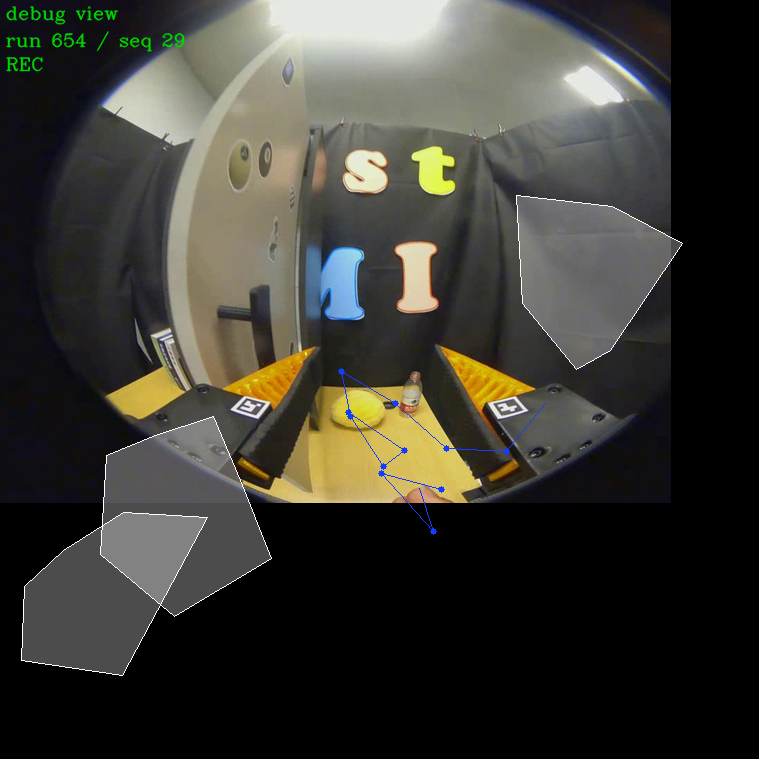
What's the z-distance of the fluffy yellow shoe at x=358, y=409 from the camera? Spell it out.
fifty-four centimetres
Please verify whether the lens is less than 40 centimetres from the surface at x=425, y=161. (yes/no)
no
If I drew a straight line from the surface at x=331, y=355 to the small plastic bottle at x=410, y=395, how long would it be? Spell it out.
thirty-eight centimetres
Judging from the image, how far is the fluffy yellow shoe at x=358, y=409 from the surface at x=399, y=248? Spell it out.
sixty-seven centimetres
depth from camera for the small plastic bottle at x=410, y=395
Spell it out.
fifty-two centimetres
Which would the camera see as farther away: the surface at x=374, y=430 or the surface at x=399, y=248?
the surface at x=399, y=248
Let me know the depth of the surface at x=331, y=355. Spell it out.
eighty-two centimetres
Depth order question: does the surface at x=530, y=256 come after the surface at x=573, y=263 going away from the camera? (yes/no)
yes
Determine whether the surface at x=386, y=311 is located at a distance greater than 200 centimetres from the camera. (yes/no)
no
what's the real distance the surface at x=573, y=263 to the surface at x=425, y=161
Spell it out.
seventy-five centimetres
